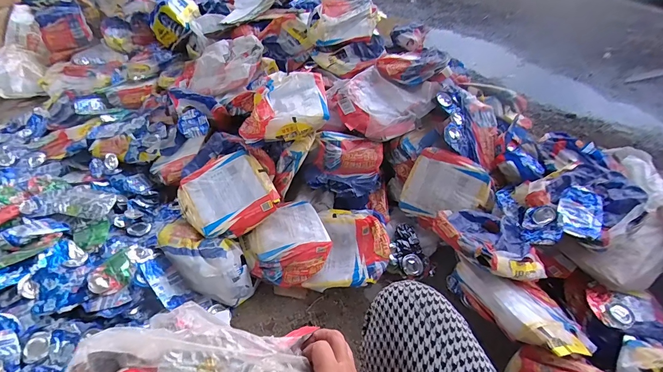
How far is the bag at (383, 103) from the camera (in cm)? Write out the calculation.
Edges: (327, 91), (423, 116)
Actual size ≈ 34.0 cm
Size in the image = √((423 − 327)² + (116 − 91)²) = 99 px
Focal length ≈ 340 px
Depth = focal length × actual size / size in the image = 340 × 34.0 / 99 = 116.8 cm
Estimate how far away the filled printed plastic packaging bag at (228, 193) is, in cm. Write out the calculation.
Edges: (187, 222), (267, 172)
Actual size ≈ 27.7 cm
Size in the image = √((267 − 187)² + (222 − 172)²) = 94 px
Depth = focal length × actual size / size in the image = 340 × 27.7 / 94 = 100.2 cm
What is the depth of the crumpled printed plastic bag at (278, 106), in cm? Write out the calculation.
Edges: (244, 120), (327, 120)
Actual size ≈ 26.7 cm
Size in the image = 327 − 244 = 83 px
Depth = focal length × actual size / size in the image = 340 × 26.7 / 83 = 109.4 cm
